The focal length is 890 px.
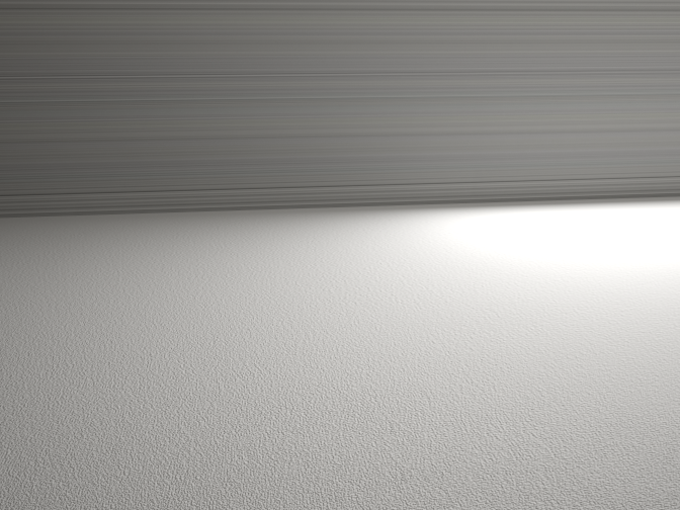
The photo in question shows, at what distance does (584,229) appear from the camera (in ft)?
11.5

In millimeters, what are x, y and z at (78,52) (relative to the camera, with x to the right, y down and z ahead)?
(-1082, -838, 3663)

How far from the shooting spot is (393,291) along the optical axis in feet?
8.93

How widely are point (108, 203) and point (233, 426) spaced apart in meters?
2.21

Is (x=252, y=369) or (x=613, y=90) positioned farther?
(x=613, y=90)

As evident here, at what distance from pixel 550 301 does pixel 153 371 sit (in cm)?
117

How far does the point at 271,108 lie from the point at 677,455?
8.28 ft

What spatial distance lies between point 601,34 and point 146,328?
2.55 meters

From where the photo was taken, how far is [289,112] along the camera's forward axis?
3.84 meters

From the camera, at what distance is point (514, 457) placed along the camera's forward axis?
5.57ft

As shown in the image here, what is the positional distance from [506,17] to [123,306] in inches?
86.0

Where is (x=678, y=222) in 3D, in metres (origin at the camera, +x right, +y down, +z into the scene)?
(1.38, -0.13, 3.63)

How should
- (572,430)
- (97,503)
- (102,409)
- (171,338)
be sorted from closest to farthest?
1. (97,503)
2. (572,430)
3. (102,409)
4. (171,338)

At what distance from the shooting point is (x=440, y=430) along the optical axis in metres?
1.81

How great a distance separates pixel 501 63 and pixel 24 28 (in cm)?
203

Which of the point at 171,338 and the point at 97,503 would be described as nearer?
the point at 97,503

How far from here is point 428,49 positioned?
384 cm

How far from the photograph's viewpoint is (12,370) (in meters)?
2.14

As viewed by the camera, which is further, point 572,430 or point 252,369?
point 252,369

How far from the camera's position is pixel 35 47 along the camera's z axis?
11.9 ft

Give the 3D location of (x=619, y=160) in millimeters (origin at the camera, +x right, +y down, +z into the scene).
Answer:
(1293, -436, 4083)

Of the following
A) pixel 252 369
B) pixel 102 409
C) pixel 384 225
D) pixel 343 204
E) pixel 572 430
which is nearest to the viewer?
pixel 572 430

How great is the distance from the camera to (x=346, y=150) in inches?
154
